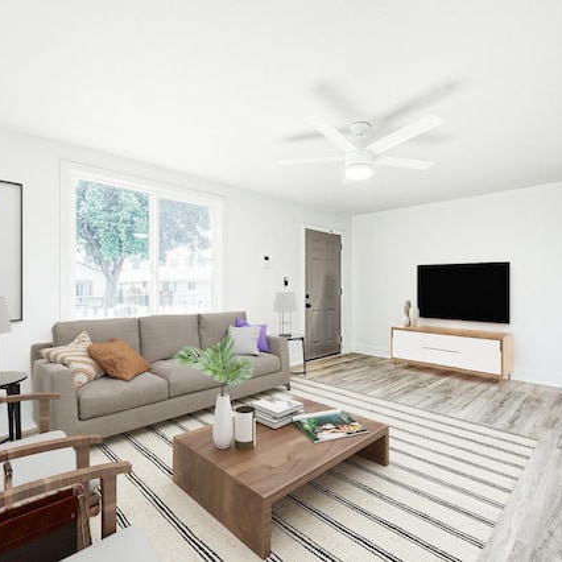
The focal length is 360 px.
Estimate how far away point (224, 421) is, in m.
2.014
